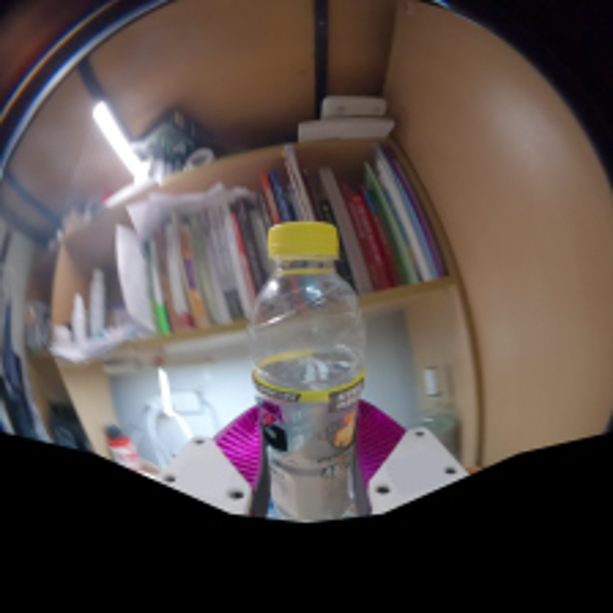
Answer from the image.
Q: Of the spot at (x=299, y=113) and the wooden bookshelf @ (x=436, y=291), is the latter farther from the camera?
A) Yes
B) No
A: B
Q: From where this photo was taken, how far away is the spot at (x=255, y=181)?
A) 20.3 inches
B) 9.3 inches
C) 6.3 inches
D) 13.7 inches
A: A
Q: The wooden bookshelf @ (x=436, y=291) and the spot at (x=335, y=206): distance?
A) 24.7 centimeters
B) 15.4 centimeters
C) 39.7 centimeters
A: A
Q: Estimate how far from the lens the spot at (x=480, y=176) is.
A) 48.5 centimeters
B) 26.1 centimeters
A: B
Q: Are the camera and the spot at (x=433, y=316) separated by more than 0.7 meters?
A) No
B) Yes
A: A
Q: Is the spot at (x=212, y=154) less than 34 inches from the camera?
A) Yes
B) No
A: A
